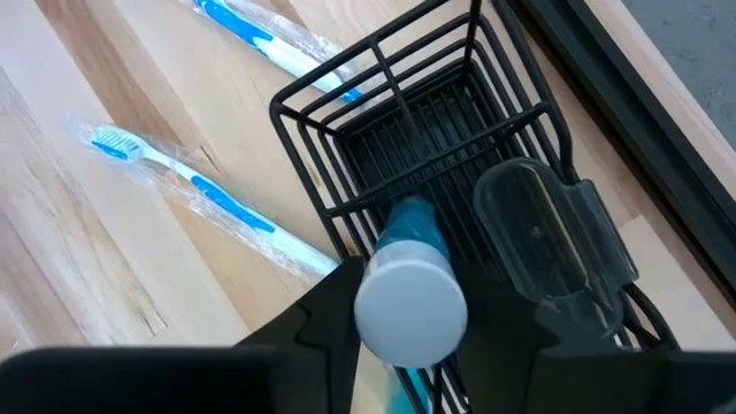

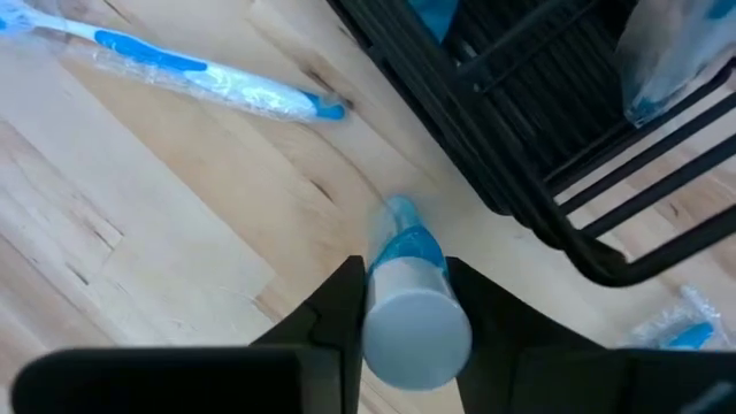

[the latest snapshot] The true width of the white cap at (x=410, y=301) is 2.0 cm.
